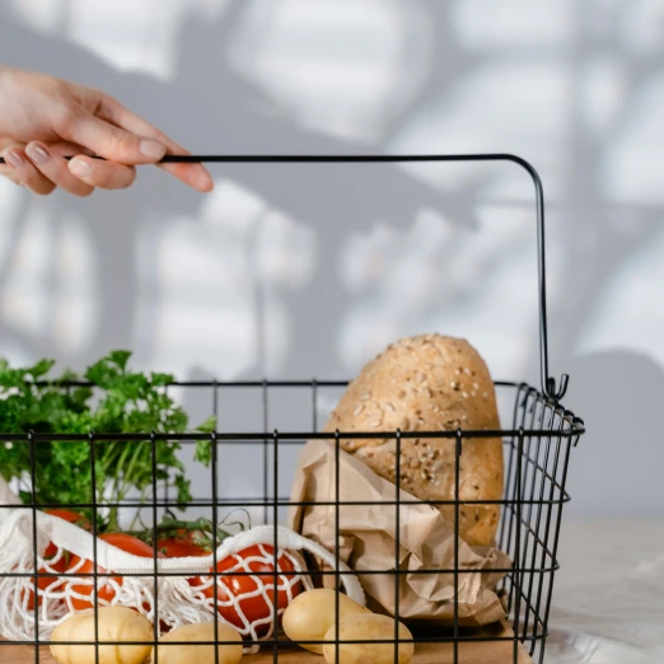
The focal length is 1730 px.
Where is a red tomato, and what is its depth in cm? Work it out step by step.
Position in the image: (54, 553)
Endpoints: (31, 609), (74, 511)
Apparent size = sqrt((74 - 31)^2 + (609 - 511)^2) = 107 px
Real size: about 5.9 cm
Depth = focal length * real size / apparent size = 1730 * 5.9 / 107 = 95.4 cm
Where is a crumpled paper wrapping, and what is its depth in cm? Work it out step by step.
Position in the image: (380, 542)
Endpoints: (297, 471), (503, 618)
Apparent size = sqrt((503 - 297)^2 + (618 - 471)^2) = 253 px
Real size: about 13.7 cm
Depth = focal length * real size / apparent size = 1730 * 13.7 / 253 = 93.7 cm
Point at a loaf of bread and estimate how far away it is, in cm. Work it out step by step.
Position in the image: (430, 406)
Endpoints: (384, 350), (494, 541)
Apparent size = sqrt((494 - 384)^2 + (541 - 350)^2) = 220 px
Real size: about 12.6 cm
Depth = focal length * real size / apparent size = 1730 * 12.6 / 220 = 99.1 cm
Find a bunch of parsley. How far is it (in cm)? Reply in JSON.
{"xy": [71, 415], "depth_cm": 101.3}
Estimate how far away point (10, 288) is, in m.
1.274
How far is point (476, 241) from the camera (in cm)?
126.8
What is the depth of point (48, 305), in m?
1.274
